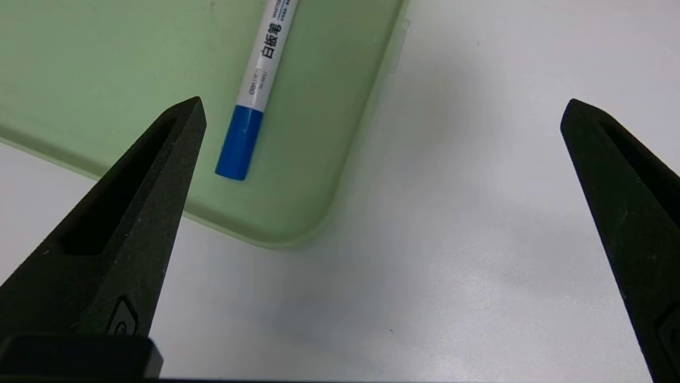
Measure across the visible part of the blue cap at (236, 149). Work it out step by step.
Actual size ≈ 3.8 cm
Endpoints: (229, 177), (249, 107)
Apparent size = √((249 - 229)² + (177 - 107)²) = 73 px
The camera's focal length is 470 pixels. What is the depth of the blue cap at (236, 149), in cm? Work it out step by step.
Depth = focal length · actual size / apparent size = 470 · 3.8 / 73 = 24.5 cm
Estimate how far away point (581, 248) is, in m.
0.233
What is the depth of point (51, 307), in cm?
6.2
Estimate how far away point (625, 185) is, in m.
0.090
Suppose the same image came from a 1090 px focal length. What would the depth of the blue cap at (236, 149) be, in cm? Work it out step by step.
Depth = focal length · actual size / apparent size = 1090 · 3.8 / 73 = 56.7 cm
